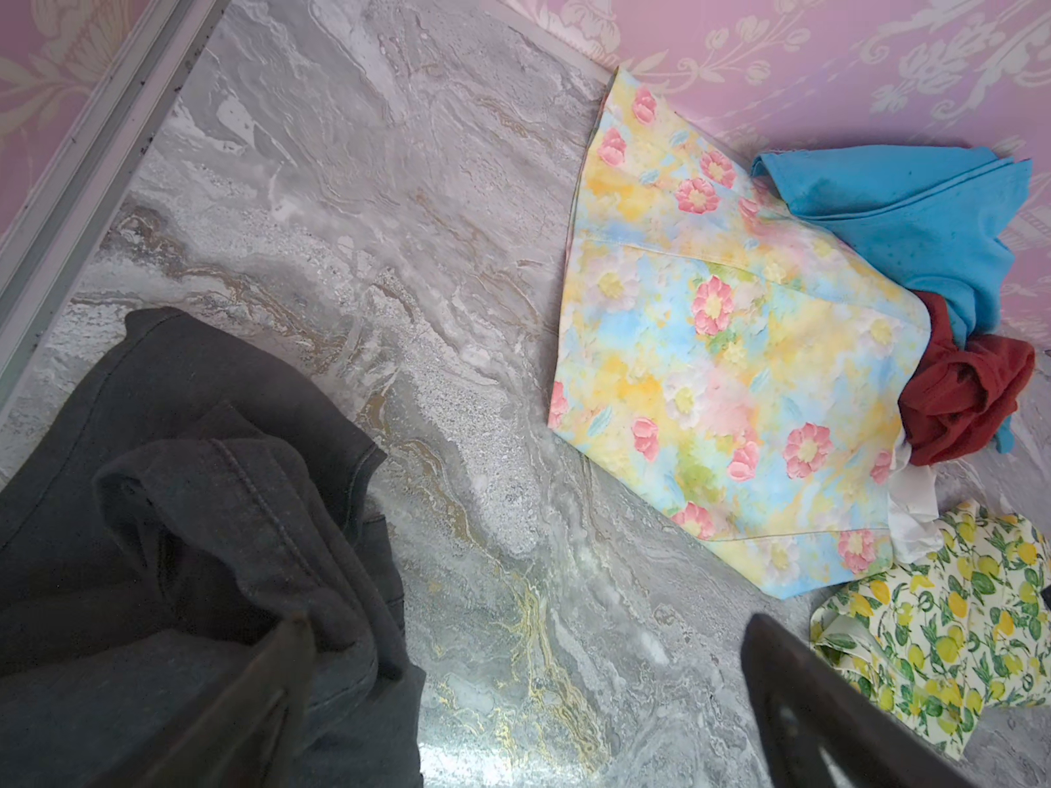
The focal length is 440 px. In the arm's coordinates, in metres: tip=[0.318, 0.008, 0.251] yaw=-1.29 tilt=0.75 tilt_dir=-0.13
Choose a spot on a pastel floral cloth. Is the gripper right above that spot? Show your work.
Pastel floral cloth: at (740, 346)
Going straight down, the gripper lands at: (402, 534)
Offset right in the picture ≈ 0.292 m
Offset up in the picture ≈ 0.150 m
Picture right, in the arm's axes = (cos(yaw), sin(yaw)) = (cos(-1.29), sin(-1.29)) = (0.277, -0.961)
Picture up, in the arm's axes = (-sin(yaw), cos(yaw)) = (0.961, 0.277)
Move = offset right × picture right + offset up × picture up = 0.292 × (0.277, -0.961) + 0.150 × (0.961, 0.277) = (0.225, -0.239) m
New position = tip + move = (0.318, 0.008) + (0.225, -0.239) = (0.543, -0.231) m
Length of the move = √(0.225² + (-0.239)²) = 0.328 m
Lined up (within 0.02 m)? 0.328 ≥ 0.02, so no
